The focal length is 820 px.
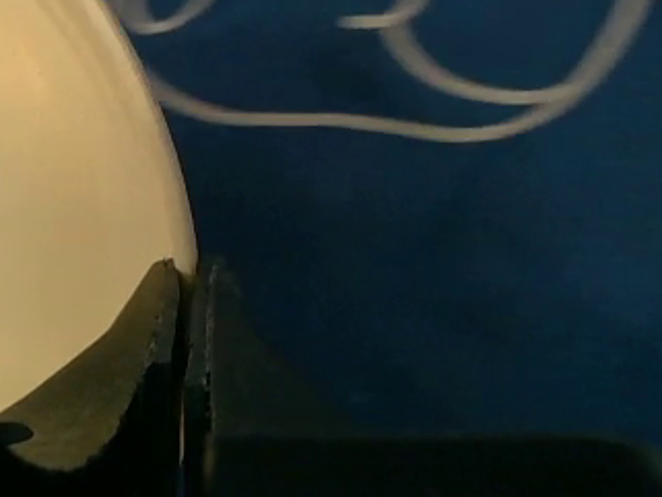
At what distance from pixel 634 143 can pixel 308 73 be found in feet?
0.37

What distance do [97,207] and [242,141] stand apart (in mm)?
155

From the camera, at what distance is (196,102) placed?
31.7 centimetres

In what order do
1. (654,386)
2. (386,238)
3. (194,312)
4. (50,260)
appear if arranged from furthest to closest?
(386,238)
(654,386)
(50,260)
(194,312)

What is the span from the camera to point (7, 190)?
165 millimetres

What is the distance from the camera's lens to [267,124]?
30.8 cm

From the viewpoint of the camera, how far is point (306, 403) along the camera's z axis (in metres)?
0.09

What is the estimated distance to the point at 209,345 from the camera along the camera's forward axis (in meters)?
0.10

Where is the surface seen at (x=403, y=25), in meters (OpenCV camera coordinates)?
(0.026, -0.081, 0.295)

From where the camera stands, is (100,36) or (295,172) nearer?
(100,36)

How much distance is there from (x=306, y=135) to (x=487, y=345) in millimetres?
98

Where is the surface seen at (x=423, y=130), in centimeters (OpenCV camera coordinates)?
(3.2, -4.2, 29.1)

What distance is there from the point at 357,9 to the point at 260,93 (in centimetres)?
4.8

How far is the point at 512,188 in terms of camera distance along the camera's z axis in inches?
11.06

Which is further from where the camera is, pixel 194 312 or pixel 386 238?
pixel 386 238

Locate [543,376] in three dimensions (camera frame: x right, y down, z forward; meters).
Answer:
(0.067, 0.040, 0.275)

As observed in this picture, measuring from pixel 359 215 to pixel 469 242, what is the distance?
0.04 metres

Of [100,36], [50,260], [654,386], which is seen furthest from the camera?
[654,386]

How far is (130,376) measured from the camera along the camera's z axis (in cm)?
9.1

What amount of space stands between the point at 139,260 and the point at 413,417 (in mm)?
154

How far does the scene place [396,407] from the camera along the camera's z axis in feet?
0.94

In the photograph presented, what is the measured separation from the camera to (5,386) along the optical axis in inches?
7.01

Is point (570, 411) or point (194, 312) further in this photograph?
point (570, 411)
